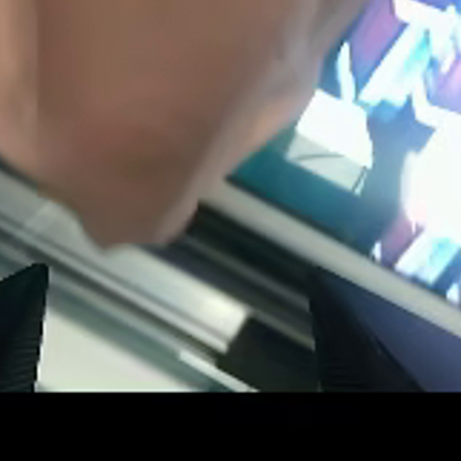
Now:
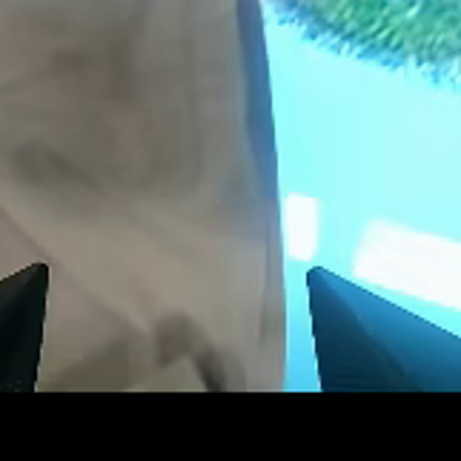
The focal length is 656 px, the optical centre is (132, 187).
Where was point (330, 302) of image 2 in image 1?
on the gripper
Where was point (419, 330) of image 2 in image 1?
on the gripper
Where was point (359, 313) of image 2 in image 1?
on the gripper
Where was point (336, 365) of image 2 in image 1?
on the gripper
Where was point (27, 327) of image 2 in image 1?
on the gripper
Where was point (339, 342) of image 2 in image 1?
on the gripper
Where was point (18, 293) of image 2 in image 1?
on the gripper
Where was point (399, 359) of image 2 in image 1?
on the gripper
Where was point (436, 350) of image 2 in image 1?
on the gripper
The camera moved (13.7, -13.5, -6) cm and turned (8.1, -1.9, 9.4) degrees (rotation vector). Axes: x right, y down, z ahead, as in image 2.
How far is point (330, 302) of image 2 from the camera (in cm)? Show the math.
In image 1: it moves with the camera, so can't triangulate
Depth by eye ≈ 14.8 cm
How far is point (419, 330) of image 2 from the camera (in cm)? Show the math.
In image 1: it moves with the camera, so can't triangulate
Depth by eye ≈ 12.4 cm
